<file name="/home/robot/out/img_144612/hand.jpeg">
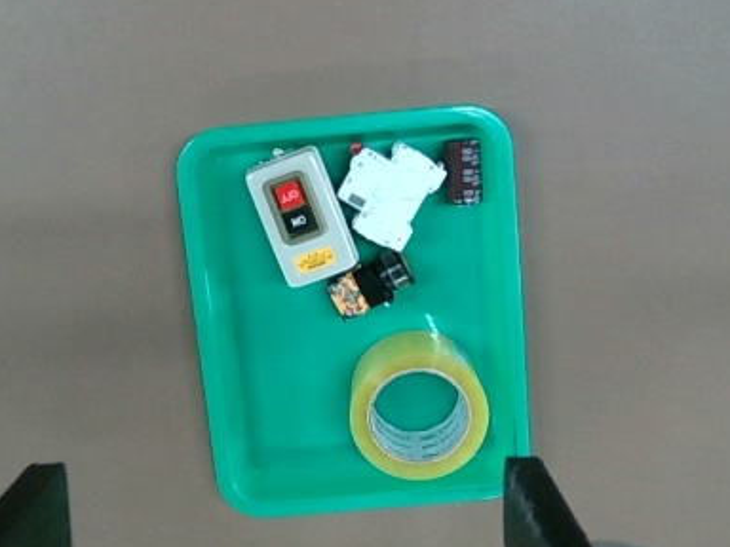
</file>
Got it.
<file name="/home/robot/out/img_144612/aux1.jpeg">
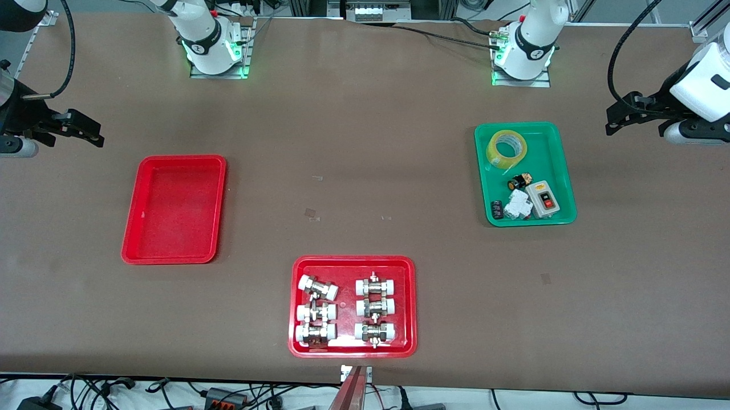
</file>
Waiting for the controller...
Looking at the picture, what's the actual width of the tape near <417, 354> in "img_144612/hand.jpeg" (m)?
Approx. 0.109 meters

